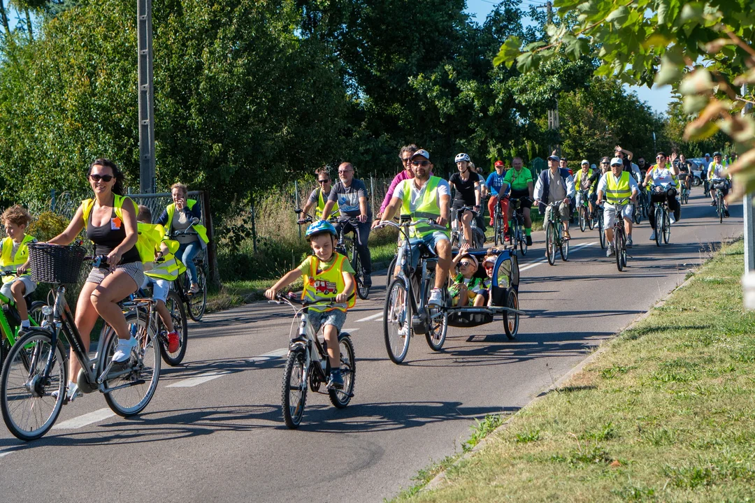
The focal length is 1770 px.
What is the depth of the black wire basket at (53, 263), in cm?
1199.2
